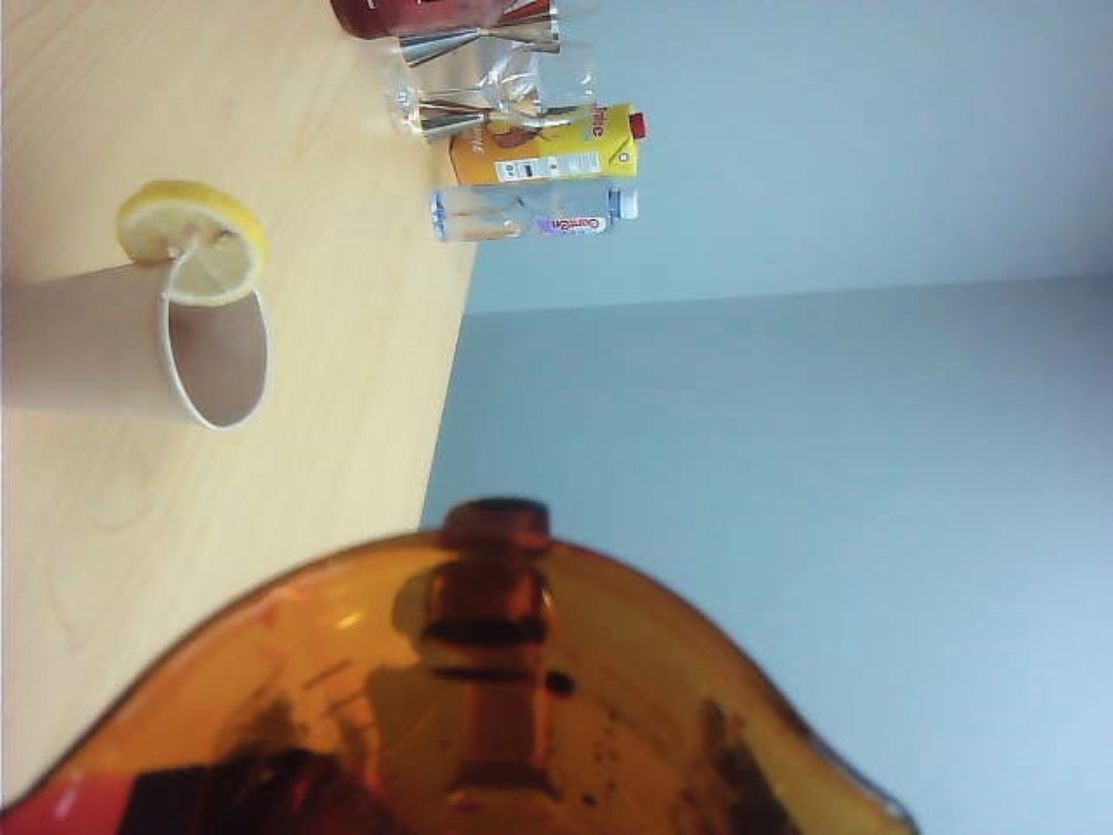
[INFO] true length of the bottle at [559, 207]: 23.9 centimetres
[INFO] width of the bottle at [559, 207] in scene: 5.9 centimetres
